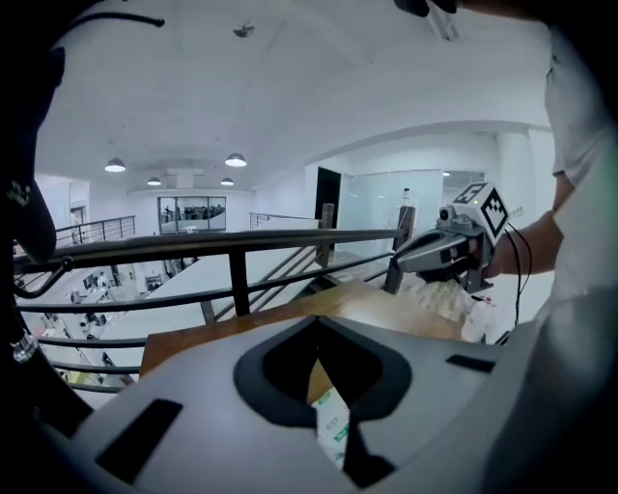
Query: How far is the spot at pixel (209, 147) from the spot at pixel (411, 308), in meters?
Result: 5.738 m
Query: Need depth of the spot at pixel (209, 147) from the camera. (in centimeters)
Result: 344.7 cm
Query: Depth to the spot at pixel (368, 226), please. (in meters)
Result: 3.909 m
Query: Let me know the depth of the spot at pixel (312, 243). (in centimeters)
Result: 70.3 cm
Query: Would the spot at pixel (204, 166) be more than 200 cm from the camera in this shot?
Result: yes
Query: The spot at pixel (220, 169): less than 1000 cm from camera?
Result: yes
